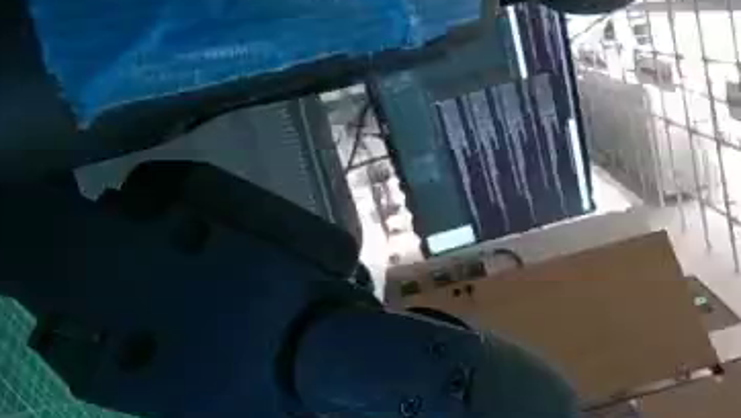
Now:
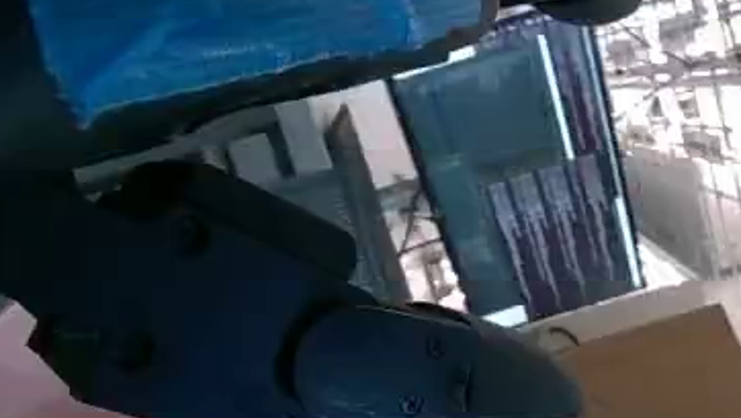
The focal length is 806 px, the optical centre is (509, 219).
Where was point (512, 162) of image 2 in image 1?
[464, 80]
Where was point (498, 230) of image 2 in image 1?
[448, 149]
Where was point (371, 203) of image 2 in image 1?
[318, 118]
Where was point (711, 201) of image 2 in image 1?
[659, 128]
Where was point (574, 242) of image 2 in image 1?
[524, 164]
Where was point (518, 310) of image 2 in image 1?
[466, 230]
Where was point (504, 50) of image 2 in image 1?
out of view
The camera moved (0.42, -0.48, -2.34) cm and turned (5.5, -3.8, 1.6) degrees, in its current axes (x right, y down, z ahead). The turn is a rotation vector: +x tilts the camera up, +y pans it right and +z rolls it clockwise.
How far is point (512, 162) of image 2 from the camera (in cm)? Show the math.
Same point in image 1: (464, 80)
Lens distortion: small
With the camera's turn undone = (464, 80) rotated by (-5.5, 3.8, -1.6) degrees = (515, 159)
Shift in x = 515 - 512 = 3 px, too small to triangulate
Estimated depth ≈ 125.7 cm
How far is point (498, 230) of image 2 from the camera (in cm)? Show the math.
Same point in image 1: (448, 149)
Lens distortion: small
With the camera's turn undone = (448, 149) rotated by (-5.5, 3.8, -1.6) degrees = (501, 228)
Shift in x = 501 - 498 = 3 px, too small to triangulate
Estimated depth ≈ 131.4 cm
